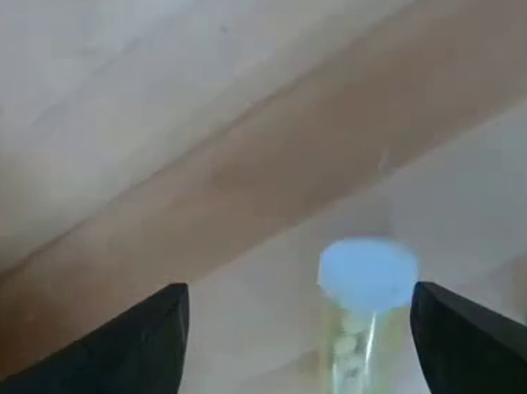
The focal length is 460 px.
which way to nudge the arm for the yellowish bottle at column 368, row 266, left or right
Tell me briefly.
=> Right, that's it.
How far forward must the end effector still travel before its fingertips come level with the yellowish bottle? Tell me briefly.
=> About 2.5 cm.
